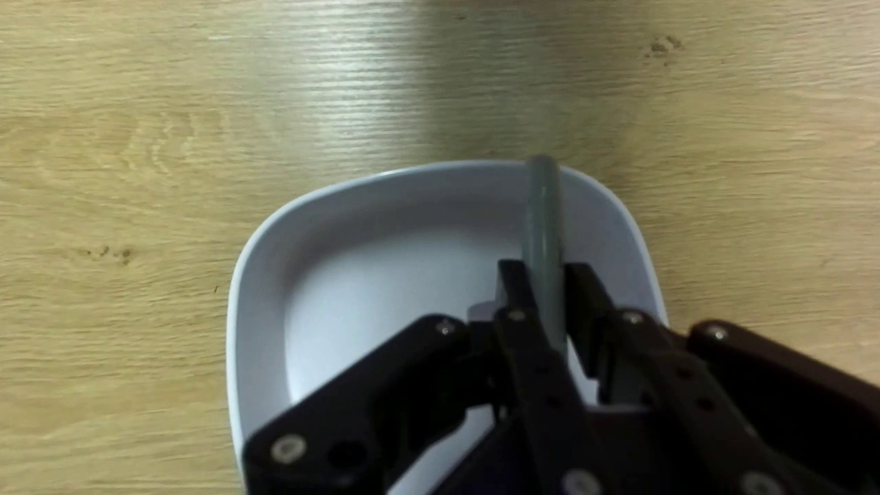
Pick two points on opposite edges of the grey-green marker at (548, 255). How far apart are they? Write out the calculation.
Real span ≈ 1.3 cm
Opposite edges: (523, 256), (562, 255)
Span in the image = sqrt((562 - 523)^2 + (256 - 255)^2) = 39 px
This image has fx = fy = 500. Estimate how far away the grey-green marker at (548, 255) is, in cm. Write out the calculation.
Distance from the camera = focal length * real span / span in the image = 500 * 1.3 / 39 = 16.7 cm
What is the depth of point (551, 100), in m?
0.271
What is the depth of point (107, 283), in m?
0.253
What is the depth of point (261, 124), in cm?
26.0
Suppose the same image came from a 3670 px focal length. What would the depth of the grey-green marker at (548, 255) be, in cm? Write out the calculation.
Distance from the camera = focal length * real span / span in the image = 3670 * 1.3 / 39 = 122.3 cm
